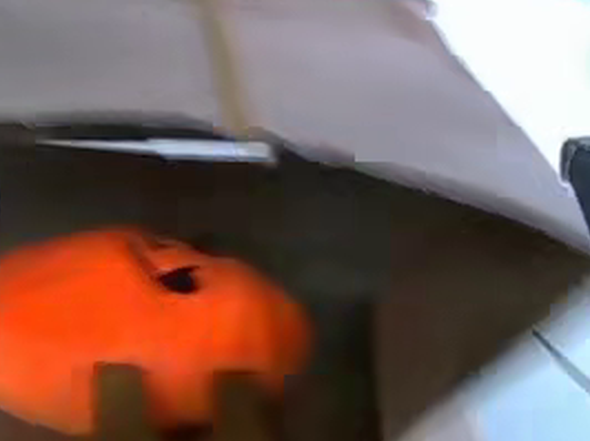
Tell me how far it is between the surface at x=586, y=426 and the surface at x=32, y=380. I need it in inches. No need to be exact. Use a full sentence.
The segment joining the surface at x=586, y=426 and the surface at x=32, y=380 has a length of 6 inches.

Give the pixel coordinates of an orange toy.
x=136, y=320

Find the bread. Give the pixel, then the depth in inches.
I can't tell, because I don't see any bread.

